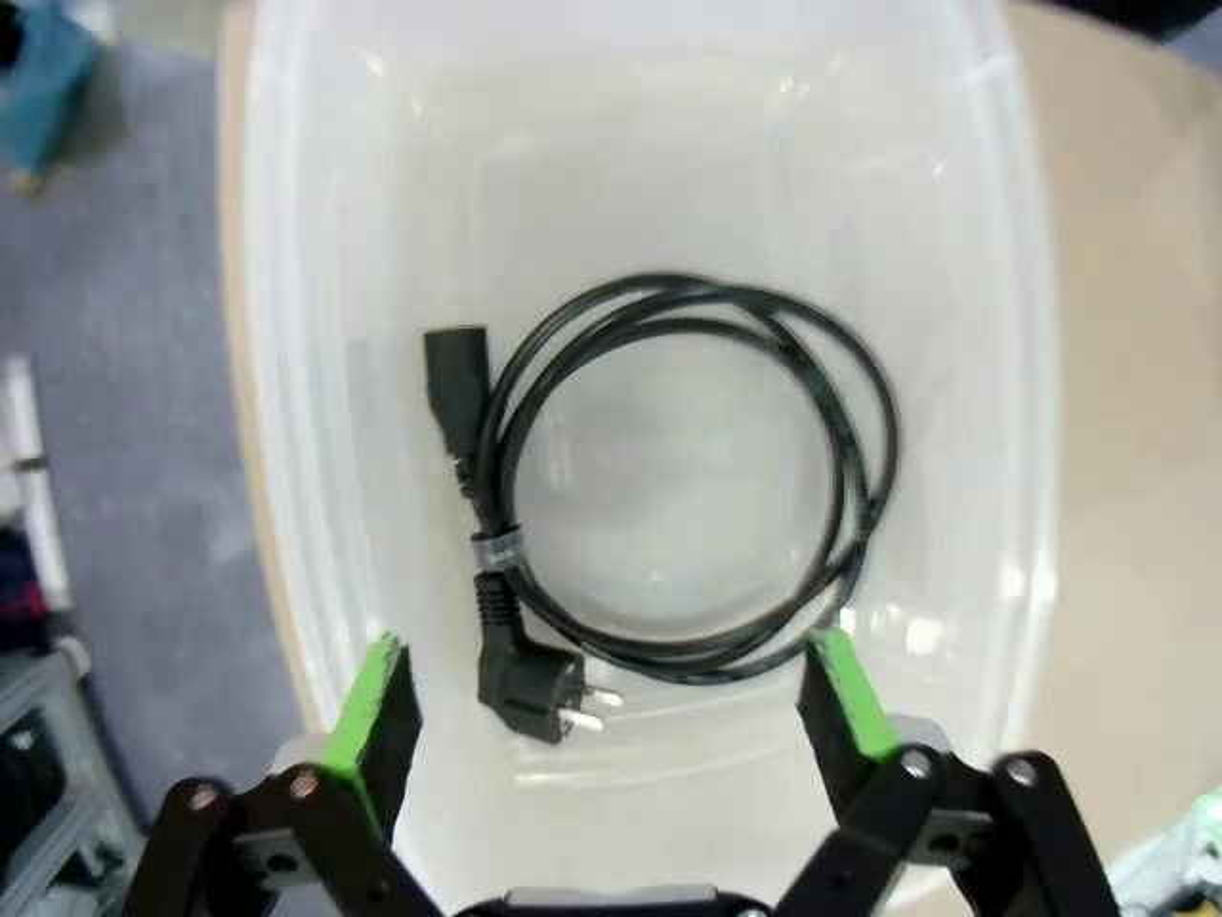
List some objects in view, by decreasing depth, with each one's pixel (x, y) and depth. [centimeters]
- black power cable: [485, 432]; 23.8 cm
- clear plastic bin: [413, 167]; 23.5 cm

